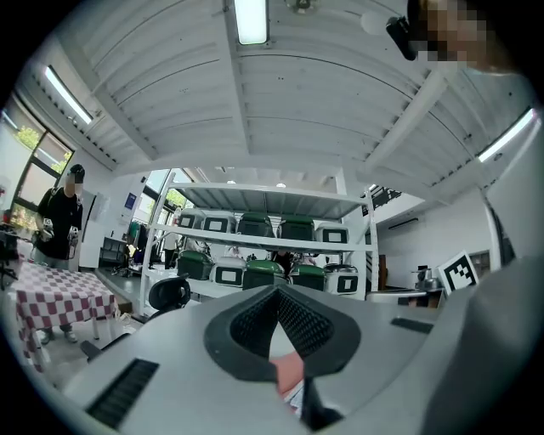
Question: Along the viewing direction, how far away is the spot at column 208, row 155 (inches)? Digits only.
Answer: 71.5

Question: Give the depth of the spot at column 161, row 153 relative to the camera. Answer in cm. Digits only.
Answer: 183.6

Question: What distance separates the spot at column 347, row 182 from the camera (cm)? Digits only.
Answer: 157.2

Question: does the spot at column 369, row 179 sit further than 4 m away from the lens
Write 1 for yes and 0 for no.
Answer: 0

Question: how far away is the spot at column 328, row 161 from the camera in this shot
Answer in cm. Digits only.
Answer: 174.0

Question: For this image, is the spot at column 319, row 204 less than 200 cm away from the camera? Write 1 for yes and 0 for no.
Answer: 1

